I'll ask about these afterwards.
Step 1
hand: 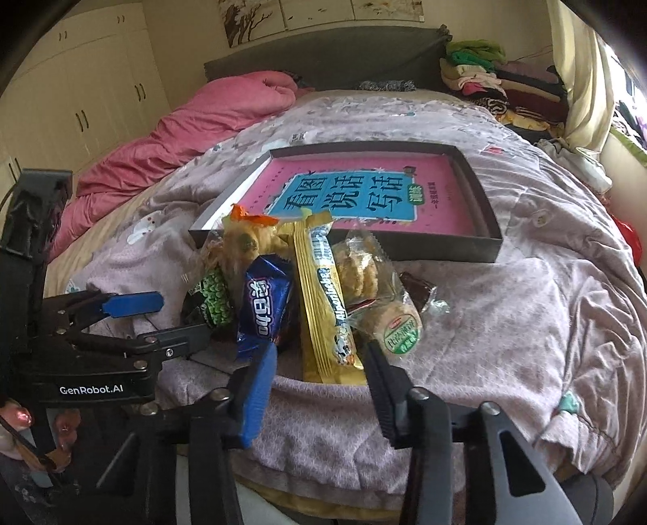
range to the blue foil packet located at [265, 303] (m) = 0.145
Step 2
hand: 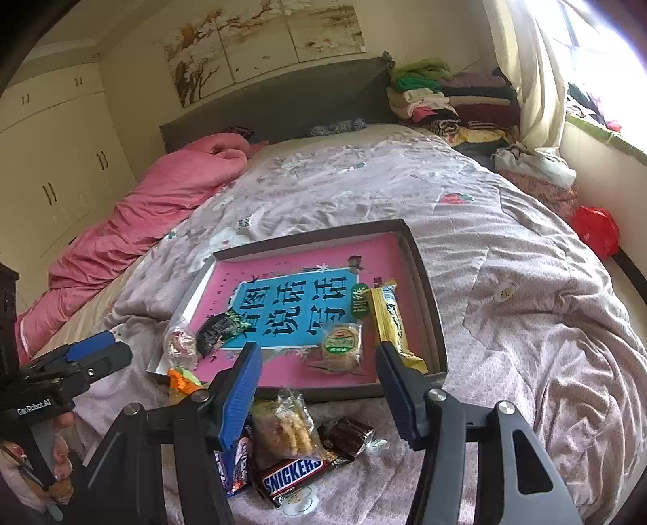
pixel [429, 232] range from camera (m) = 0.324
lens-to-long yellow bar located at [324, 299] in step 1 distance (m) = 0.145
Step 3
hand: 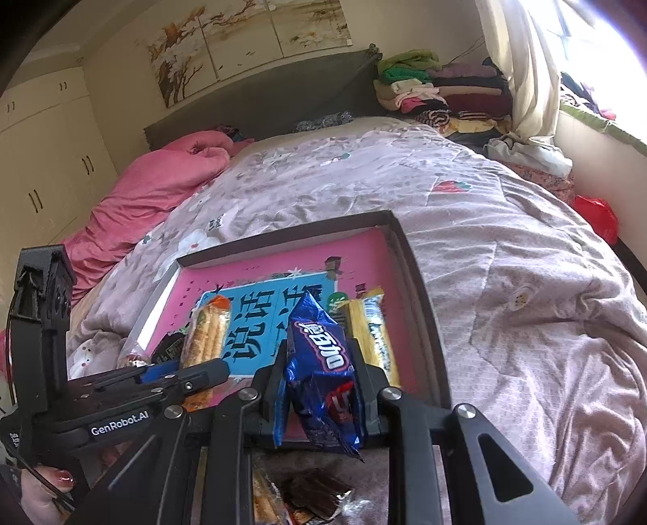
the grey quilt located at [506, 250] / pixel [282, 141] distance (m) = 1.486
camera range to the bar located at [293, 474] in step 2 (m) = 0.145
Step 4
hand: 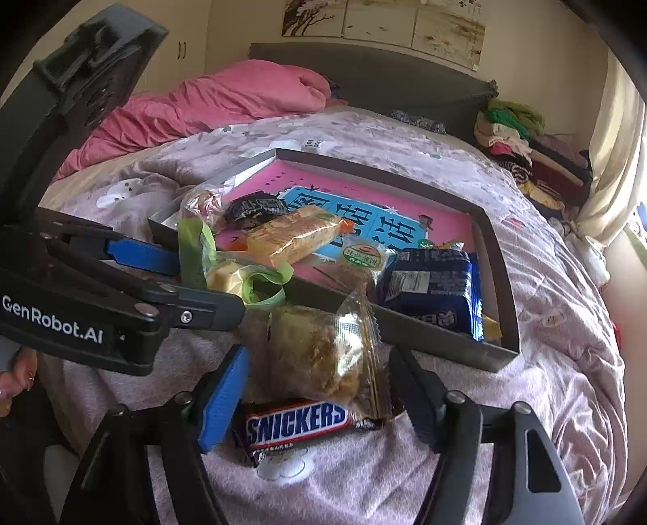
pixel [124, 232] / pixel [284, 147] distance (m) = 0.327
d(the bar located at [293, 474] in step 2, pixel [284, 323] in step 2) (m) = 0.158
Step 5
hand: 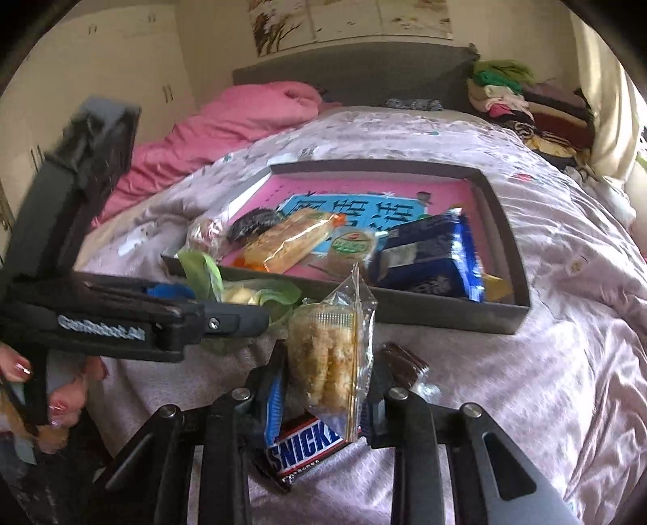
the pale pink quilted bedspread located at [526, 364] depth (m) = 0.101
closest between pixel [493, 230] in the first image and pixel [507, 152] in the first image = pixel [493, 230] in the first image
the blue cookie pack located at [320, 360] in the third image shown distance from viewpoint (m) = 0.091
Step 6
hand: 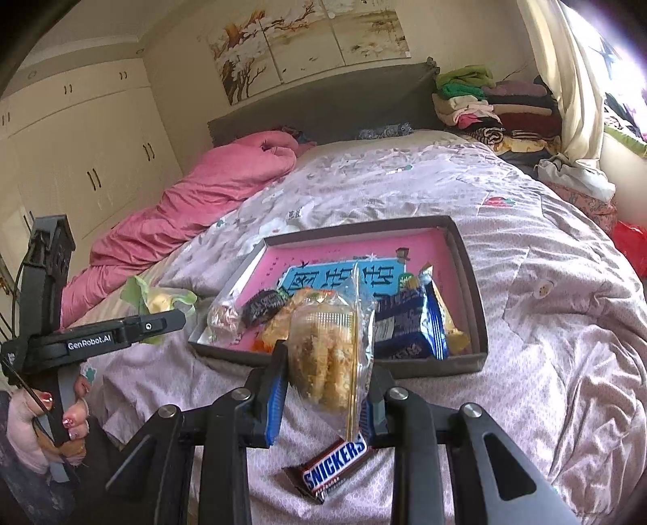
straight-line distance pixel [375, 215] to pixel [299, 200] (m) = 0.242
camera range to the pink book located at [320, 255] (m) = 0.368
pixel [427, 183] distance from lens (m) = 0.535
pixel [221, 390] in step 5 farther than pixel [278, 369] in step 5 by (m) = 0.043
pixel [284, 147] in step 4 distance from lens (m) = 0.404
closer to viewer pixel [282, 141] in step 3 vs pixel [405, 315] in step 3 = pixel [405, 315] in step 3
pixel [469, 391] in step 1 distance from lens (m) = 0.115
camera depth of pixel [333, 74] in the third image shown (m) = 1.398
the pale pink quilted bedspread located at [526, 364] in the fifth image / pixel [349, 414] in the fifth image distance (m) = 0.112
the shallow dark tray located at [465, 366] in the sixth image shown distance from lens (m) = 0.152
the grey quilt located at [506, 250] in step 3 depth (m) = 0.197
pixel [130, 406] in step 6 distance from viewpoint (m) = 0.207
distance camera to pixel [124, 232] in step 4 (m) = 0.176
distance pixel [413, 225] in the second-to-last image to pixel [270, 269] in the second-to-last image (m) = 0.104
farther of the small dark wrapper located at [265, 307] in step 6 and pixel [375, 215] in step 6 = pixel [375, 215] in step 6
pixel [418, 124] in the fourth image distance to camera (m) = 1.337
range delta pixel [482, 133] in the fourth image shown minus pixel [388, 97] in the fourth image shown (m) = -0.241
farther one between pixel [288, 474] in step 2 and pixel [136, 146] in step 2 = pixel [136, 146] in step 2
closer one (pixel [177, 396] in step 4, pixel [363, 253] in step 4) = pixel [177, 396] in step 4
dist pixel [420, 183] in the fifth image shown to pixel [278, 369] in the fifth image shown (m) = 0.281
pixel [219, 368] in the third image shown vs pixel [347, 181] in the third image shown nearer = pixel [219, 368] in the third image shown
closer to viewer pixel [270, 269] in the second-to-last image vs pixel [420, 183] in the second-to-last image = pixel [270, 269] in the second-to-last image
